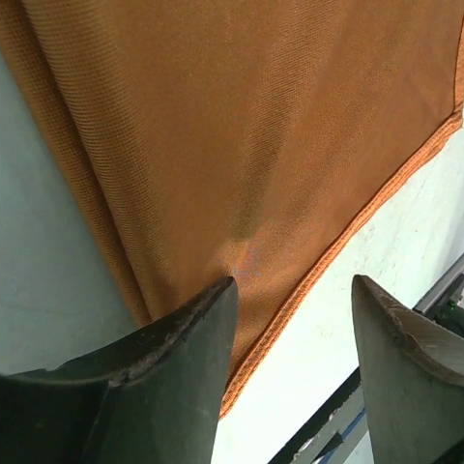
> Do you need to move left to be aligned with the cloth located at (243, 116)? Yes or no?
Yes.
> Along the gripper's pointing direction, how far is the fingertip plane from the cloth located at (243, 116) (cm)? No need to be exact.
2 centimetres ahead.
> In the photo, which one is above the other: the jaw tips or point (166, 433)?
In the photo, the jaw tips are above point (166, 433).
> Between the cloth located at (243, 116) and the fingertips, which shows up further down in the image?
In the image, the fingertips appear further down.
